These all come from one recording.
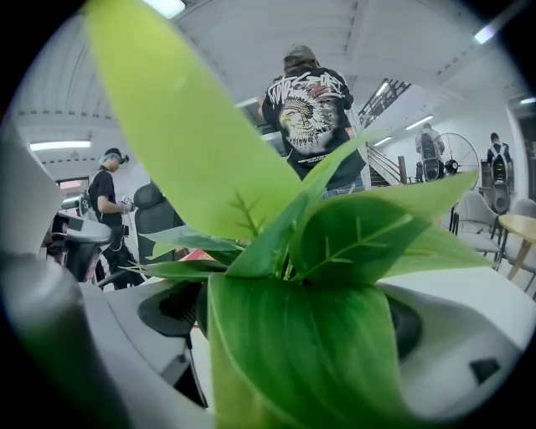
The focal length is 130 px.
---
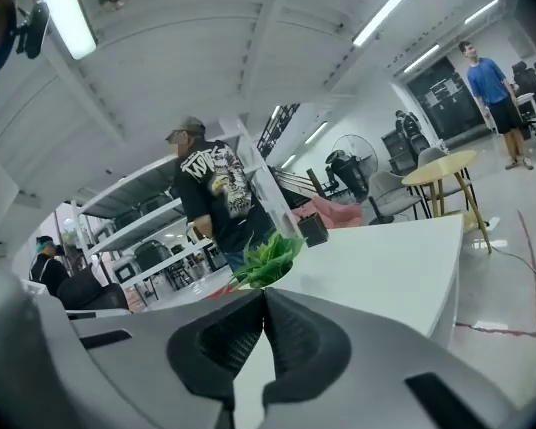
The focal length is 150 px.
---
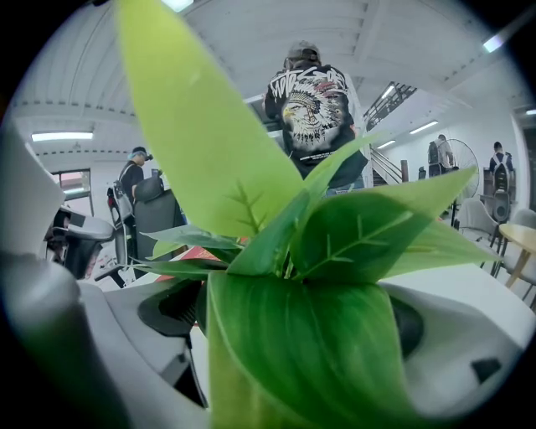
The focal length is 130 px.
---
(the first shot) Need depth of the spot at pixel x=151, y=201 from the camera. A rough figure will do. 648 millimetres.
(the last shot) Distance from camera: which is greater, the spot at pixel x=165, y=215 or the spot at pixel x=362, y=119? The spot at pixel x=362, y=119.
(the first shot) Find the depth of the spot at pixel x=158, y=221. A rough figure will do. 618 millimetres.
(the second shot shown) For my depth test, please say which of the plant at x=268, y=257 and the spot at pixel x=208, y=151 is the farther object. The spot at pixel x=208, y=151.
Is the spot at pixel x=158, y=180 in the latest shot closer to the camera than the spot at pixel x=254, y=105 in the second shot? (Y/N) Y.
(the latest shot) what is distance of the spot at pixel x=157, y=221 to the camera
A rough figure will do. 614 millimetres.
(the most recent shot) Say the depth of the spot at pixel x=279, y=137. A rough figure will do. 1038 millimetres.
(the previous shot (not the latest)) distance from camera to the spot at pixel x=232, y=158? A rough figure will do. 796 millimetres.
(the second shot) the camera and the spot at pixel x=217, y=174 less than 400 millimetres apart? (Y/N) N.
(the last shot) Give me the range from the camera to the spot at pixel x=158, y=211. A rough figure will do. 623 millimetres.
